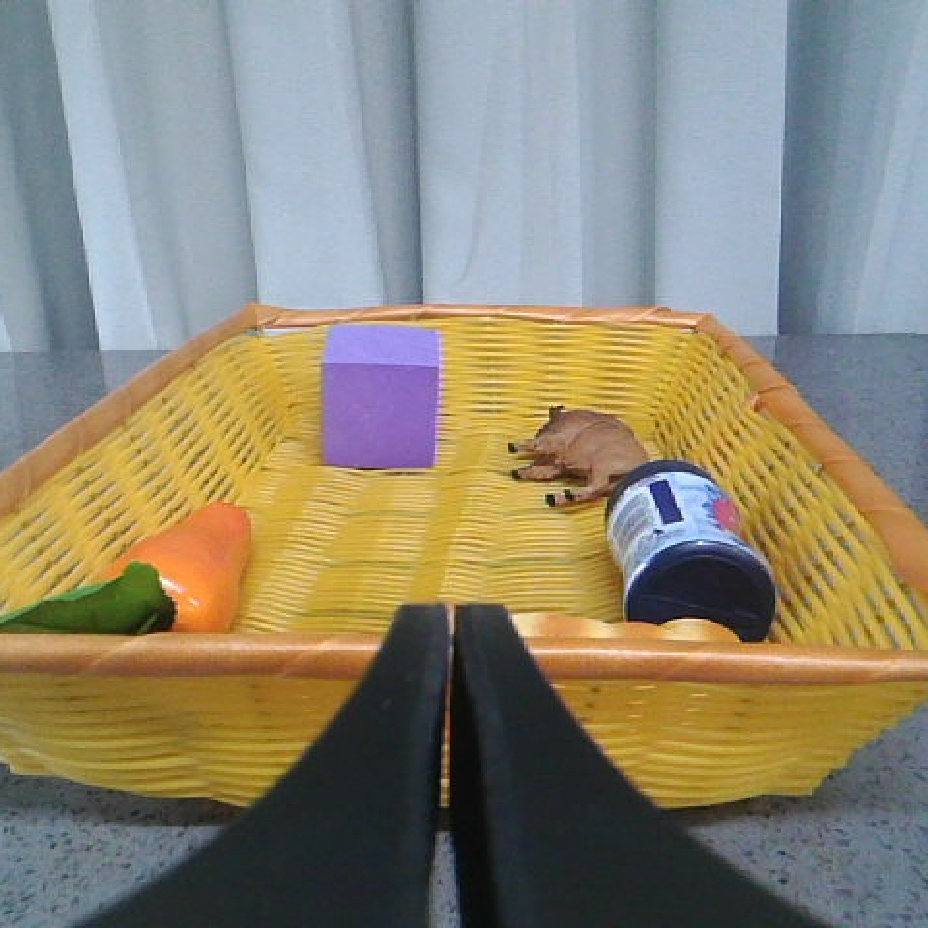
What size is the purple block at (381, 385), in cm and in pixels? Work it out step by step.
Real size: about 7.8 cm
Opposite edges: (381, 325), (381, 466)
Size in the image = 466 - 325 = 141 px
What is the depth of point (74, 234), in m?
0.787
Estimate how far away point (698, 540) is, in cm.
30.7
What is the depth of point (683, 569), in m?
0.306
